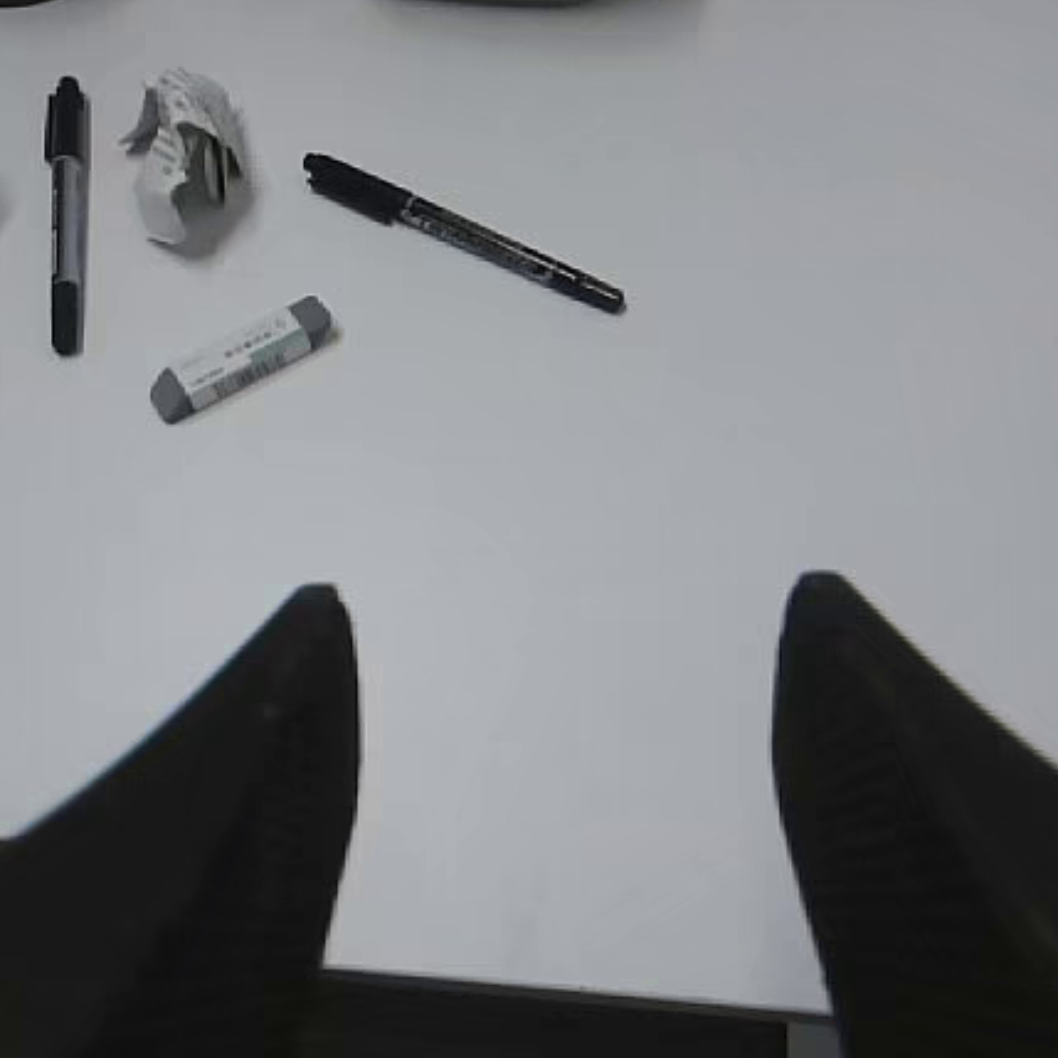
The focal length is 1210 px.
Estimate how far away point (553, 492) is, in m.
0.387
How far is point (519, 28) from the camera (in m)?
0.518
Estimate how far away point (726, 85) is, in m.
0.496
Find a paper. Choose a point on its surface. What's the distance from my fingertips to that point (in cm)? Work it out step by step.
Where the fingertips would meet: pixel (572, 673), depth: about 12.1 cm
Paper: pixel (188, 131), depth: about 43.2 cm
Ahead = object depth - fingertip depth = 43.2 - 12.1 = 31.1 cm
Right of the fingertips: about -14.0 cm
Down from the fingertips: about -12.8 cm
Total distance = sqrt(ahead^2 + right^2 + down^2) = sqrt(31.1^2 + (-14.0)^2 + (-12.8)^2) = 36.4 cm
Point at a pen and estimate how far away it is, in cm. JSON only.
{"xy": [363, 193], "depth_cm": 45.5}
